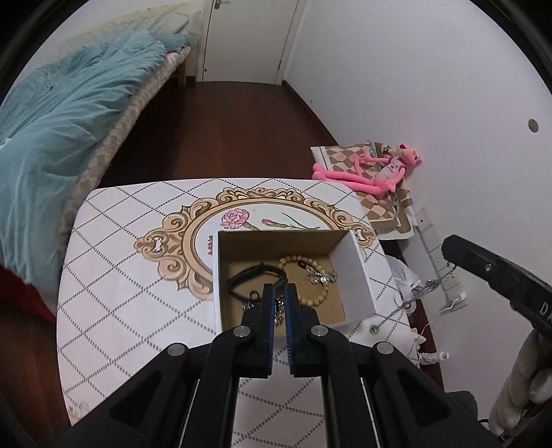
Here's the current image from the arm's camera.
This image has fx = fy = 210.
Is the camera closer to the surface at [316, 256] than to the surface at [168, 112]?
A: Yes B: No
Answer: A: Yes
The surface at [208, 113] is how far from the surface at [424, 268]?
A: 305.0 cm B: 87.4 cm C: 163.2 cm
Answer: C: 163.2 cm
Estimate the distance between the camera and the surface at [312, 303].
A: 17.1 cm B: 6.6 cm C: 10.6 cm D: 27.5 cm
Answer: D: 27.5 cm
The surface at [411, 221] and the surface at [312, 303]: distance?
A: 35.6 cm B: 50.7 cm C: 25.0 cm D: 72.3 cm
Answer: D: 72.3 cm
